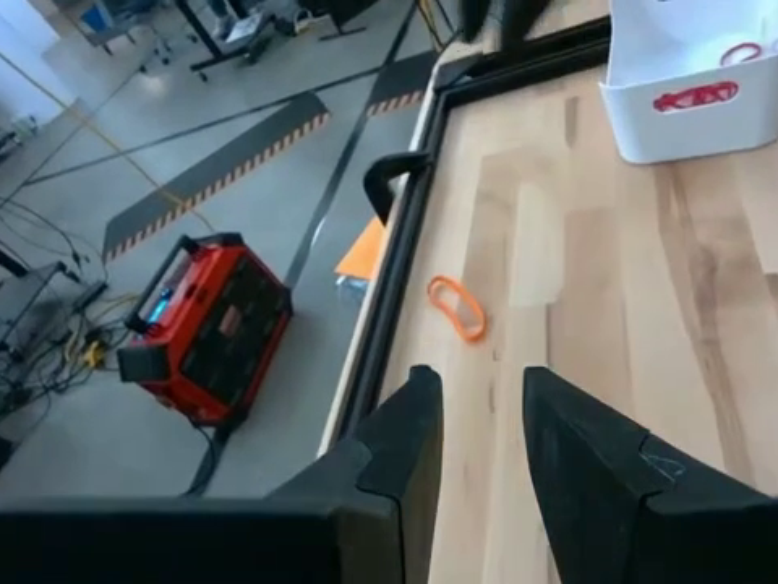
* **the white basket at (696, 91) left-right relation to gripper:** Right
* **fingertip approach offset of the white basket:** 0.320 m
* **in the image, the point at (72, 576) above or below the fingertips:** Below
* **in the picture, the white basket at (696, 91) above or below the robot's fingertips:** Above
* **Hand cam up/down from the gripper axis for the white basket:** Up
